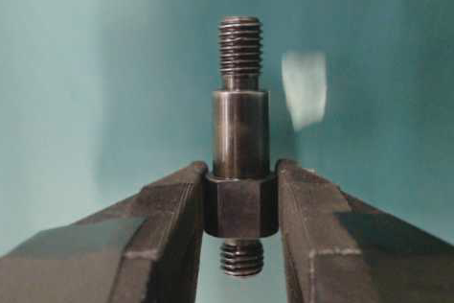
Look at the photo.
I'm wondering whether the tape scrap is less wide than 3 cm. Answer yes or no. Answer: Yes.
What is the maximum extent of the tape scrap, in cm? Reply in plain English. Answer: About 2.1 cm, I think.
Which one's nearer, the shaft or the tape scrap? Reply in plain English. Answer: the shaft
